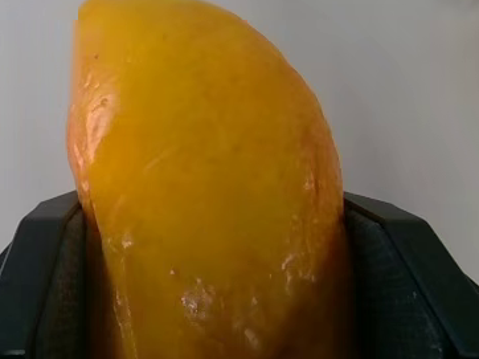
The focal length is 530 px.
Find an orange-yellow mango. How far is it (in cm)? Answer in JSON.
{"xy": [203, 236], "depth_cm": 7.2}
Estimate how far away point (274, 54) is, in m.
0.091
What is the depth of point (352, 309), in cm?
7.9
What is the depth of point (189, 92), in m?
0.081
